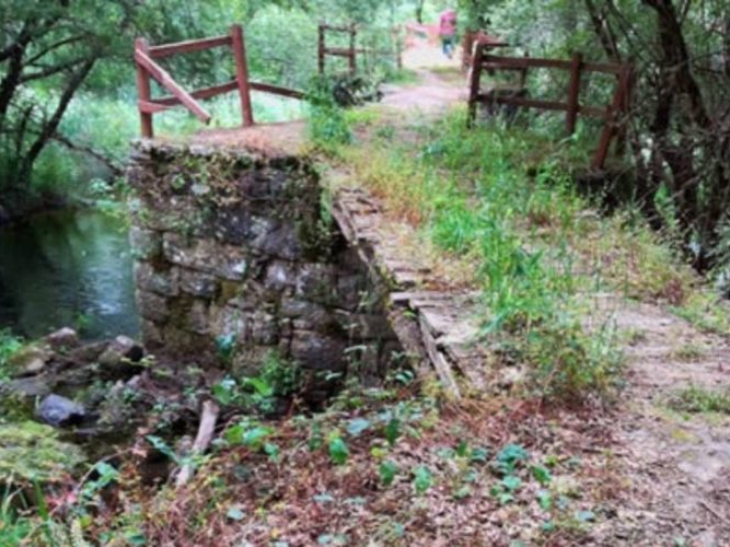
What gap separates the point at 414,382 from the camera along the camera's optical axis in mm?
4003

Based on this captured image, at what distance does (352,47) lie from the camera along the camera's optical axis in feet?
48.6

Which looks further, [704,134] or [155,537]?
[704,134]

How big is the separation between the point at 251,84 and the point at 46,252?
292 inches

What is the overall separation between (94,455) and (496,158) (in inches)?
170

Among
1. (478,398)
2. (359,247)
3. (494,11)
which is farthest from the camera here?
(494,11)

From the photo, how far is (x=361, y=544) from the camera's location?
2508 mm

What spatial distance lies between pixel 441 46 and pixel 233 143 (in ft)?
46.9

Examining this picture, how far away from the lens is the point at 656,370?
3.67 metres

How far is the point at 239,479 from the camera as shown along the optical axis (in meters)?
3.02

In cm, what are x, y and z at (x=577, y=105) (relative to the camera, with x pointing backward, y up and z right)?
(-831, 167, 212)

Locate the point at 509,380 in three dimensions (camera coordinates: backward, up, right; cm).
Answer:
(-336, -43, 58)

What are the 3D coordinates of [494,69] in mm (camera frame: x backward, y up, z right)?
(-10719, 2621, 1659)

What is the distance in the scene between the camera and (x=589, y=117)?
8.90 m

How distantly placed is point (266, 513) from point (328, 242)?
4.25 metres

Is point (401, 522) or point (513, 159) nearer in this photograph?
point (401, 522)

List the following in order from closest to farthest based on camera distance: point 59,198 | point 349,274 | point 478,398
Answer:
point 478,398, point 349,274, point 59,198

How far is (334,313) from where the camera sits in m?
7.01

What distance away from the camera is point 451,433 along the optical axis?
10.1 ft

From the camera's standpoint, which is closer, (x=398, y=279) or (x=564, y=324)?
(x=564, y=324)

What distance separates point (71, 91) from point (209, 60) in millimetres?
2746

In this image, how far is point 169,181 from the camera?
760cm

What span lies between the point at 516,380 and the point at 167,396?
4.99 meters
